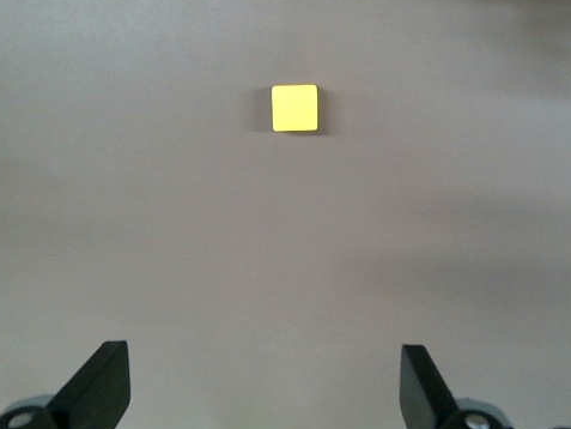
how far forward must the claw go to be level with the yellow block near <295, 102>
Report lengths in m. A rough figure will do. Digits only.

0.37

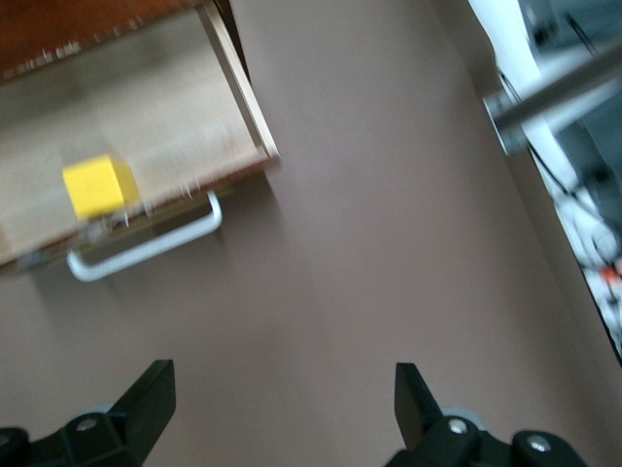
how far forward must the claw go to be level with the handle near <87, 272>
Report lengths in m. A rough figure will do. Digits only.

0.22

